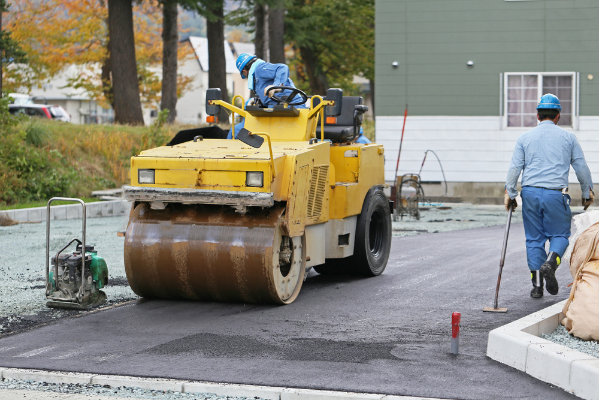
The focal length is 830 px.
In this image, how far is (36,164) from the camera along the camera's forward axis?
1780 cm

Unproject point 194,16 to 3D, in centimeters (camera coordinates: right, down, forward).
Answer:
(-333, -580, 2623)

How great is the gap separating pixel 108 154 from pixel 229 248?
13.5 meters

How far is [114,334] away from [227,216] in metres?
1.61

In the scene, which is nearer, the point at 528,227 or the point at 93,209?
the point at 528,227

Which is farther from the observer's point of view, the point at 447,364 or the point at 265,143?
the point at 265,143

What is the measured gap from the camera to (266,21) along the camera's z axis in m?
28.9

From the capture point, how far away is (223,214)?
7789 mm

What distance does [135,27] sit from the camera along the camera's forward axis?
46875 millimetres

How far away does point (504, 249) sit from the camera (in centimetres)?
785

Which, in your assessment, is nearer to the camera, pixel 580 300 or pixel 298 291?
pixel 580 300

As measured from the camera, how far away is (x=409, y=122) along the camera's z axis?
21.2m

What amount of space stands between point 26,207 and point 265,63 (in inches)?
321

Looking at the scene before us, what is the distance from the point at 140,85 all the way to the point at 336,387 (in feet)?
142

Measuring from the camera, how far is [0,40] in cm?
2002

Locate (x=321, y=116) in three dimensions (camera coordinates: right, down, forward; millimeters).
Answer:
(244, -911, 9000)

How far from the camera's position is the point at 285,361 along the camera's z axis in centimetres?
589

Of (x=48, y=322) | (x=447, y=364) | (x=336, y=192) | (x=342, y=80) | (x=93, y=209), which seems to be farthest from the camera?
(x=342, y=80)

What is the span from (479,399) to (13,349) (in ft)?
11.4

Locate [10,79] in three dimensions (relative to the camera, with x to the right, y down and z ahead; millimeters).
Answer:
(-15311, -6378, 43906)

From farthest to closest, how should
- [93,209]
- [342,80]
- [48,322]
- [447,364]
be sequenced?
1. [342,80]
2. [93,209]
3. [48,322]
4. [447,364]

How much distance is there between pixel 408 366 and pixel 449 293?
10.3 ft

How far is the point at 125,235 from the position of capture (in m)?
8.00
